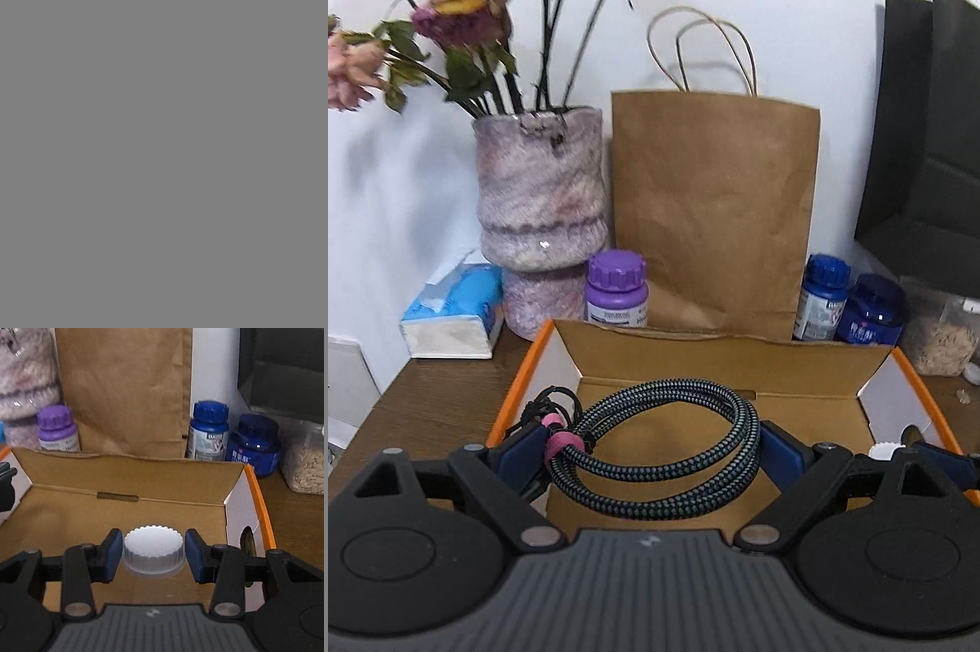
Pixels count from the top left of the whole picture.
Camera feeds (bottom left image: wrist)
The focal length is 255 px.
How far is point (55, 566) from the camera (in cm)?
8.6
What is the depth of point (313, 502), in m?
0.334
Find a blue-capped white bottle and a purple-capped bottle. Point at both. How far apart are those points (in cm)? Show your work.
Blue-capped white bottle: at (208, 435), depth ~ 37.1 cm
Purple-capped bottle: at (57, 430), depth ~ 35.2 cm
Difference in the image plane ~ 22.3 cm
Depth difference = 37.1 - 35.2 = 1.9 cm
Straight-line distance = sqrt(difference in the image plane**2 + depth difference**2) = sqrt(22.3**2 + 1.9**2) = 22.4 cm
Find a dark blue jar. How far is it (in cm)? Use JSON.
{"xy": [254, 447], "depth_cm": 36.1}
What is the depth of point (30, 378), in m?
0.331
